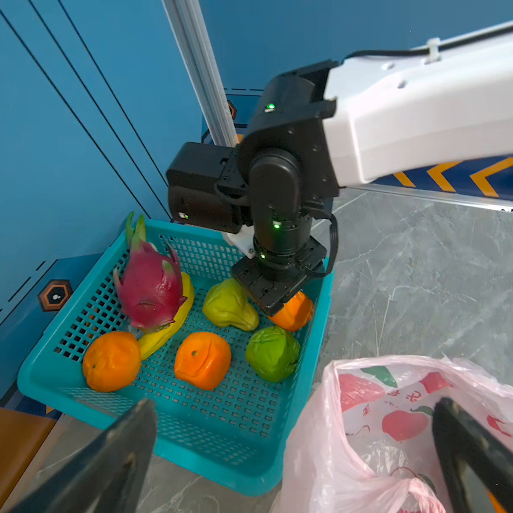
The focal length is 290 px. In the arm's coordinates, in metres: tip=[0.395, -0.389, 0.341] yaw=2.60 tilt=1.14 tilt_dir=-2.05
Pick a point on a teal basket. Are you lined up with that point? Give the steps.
Teal basket: pixel (223, 430)
Spot straight below the gripper: (315, 452)
Error right in the picture ≈ -0.136 m
Error up in the picture ≈ 0.047 m
Picture right, in the arm's axes = (cos(yaw), sin(yaw)) = (cos(2.60), sin(2.60)) = (-0.857, 0.516)
Picture up, in the arm's axes = (-sin(yaw), cos(yaw)) = (-0.516, -0.857)
Move = error right × picture right + error up × picture up = -0.136 × (-0.857, 0.516) + 0.047 × (-0.516, -0.857) = (0.092, -0.110) m
New position = tip + move = (0.395, -0.389) + (0.092, -0.110) = (0.487, -0.499) m
Length of the move = √(0.092² + (-0.110)²) = 0.143 m
Lined up (within 0.02 m)? 0.143 ≥ 0.02, so no
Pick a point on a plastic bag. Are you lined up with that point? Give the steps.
Plastic bag: pixel (349, 456)
Spot straight below the gripper: (315, 452)
Error right in the picture ≈ 0.021 m
Error up in the picture ≈ 0.001 m
Picture right, in the arm's axes = (cos(yaw), sin(yaw)) = (cos(2.60), sin(2.60)) = (-0.857, 0.516)
Picture up, in the arm's axes = (-sin(yaw), cos(yaw)) = (-0.516, -0.857)
Move = error right × picture right + error up × picture up = 0.021 × (-0.857, 0.516) + 0.001 × (-0.516, -0.857) = (-0.019, 0.010) m
New position = tip + move = (0.395, -0.389) + (-0.019, 0.010) = (0.376, -0.379) m
Length of the move = √((-0.019)² + 0.010²) = 0.021 m
Lined up (within 0.02 m)? 0.021 ≥ 0.02, so no
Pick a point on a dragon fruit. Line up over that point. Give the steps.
Dragon fruit: pixel (149, 289)
Spot straight below the gripper: (315, 452)
Error right in the picture ≈ -0.225 m
Error up in the picture ≈ 0.192 m
Picture right, in the arm's axes = (cos(yaw), sin(yaw)) = (cos(2.60), sin(2.60)) = (-0.857, 0.516)
Picture up, in the arm's axes = (-sin(yaw), cos(yaw)) = (-0.516, -0.857)
Move = error right × picture right + error up × picture up = -0.225 × (-0.857, 0.516) + 0.192 × (-0.516, -0.857) = (0.094, -0.281) m
New position = tip + move = (0.395, -0.389) + (0.094, -0.281) = (0.489, -0.670) m
Length of the move = √(0.094² + (-0.281)²) = 0.296 m
Lined up to begin with (within 0.02 m)? 0.296 ≥ 0.02, so no
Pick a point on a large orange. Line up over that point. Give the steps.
Large orange: pixel (112, 360)
Spot straight below the gripper: (315, 452)
Error right in the picture ≈ -0.280 m
Error up in the picture ≈ 0.120 m
Picture right, in the arm's axes = (cos(yaw), sin(yaw)) = (cos(2.60), sin(2.60)) = (-0.857, 0.516)
Picture up, in the arm's axes = (-sin(yaw), cos(yaw)) = (-0.516, -0.857)
Move = error right × picture right + error up × picture up = -0.280 × (-0.857, 0.516) + 0.120 × (-0.516, -0.857) = (0.178, -0.247) m
New position = tip + move = (0.395, -0.389) + (0.178, -0.247) = (0.573, -0.636) m
Length of the move = √(0.178² + (-0.247)²) = 0.304 m
Lined up to begin with (within 0.02 m)? 0.304 ≥ 0.02, so no
